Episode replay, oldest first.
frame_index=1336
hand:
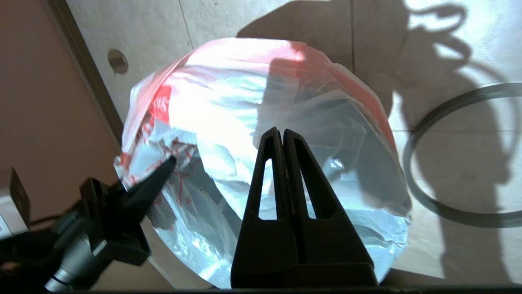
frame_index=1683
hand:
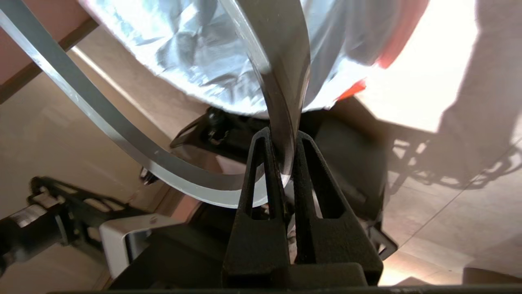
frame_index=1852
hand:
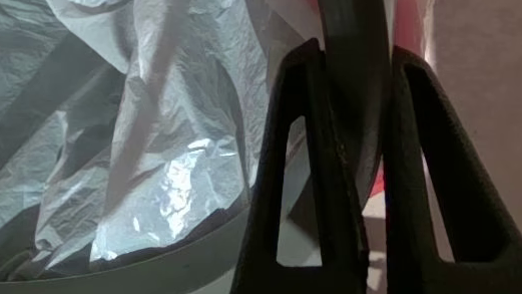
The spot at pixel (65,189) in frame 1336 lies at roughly 0.61 m from the camera.
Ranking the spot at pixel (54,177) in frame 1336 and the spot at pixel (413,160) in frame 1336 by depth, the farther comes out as the spot at pixel (54,177) in frame 1336.
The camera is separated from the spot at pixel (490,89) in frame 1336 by 0.38 m.
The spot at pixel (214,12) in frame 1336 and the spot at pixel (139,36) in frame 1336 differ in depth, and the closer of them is the spot at pixel (214,12) in frame 1336.
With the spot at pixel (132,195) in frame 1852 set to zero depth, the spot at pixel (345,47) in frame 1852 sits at -0.09 m.
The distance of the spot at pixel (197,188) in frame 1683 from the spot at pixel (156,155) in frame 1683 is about 0.05 m.
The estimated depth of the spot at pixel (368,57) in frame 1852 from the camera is 0.11 m.
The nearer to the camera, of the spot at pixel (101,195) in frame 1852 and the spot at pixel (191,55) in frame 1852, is the spot at pixel (191,55) in frame 1852.
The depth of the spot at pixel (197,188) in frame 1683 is 0.20 m.
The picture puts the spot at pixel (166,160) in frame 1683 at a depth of 0.22 m.
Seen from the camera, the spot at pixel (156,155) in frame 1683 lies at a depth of 0.22 m.
